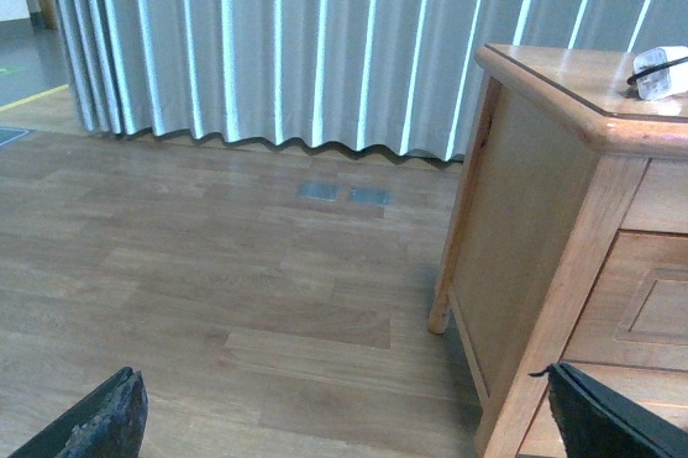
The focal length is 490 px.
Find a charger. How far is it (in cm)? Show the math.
Pixel: (661, 73)
Opposite edges: (658, 47), (658, 99)
Size in pixels = 99 - 47 = 52 px
Actual size ≈ 4.1 cm
Depth = focal length * actual size / size in pixels = 490 * 4.1 / 52 = 38.6 cm
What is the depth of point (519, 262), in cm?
55.9
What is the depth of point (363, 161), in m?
1.820
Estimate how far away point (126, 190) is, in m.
1.505
